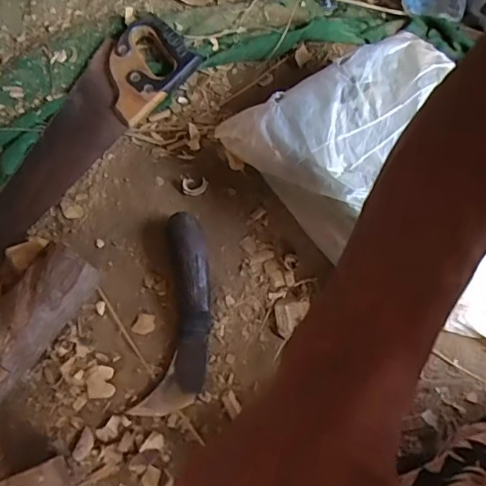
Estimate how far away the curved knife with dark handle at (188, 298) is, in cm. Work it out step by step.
Edge pixels: (194, 217), (152, 417)
Physical size: about 22.7 cm
Size in the image = sqrt((194 - 152)^2 + (417 - 217)^2) = 204 px
Focal length: about 500 px
Depth = focal length * physical size / size in the image = 500 * 22.7 / 204 = 55.6 cm
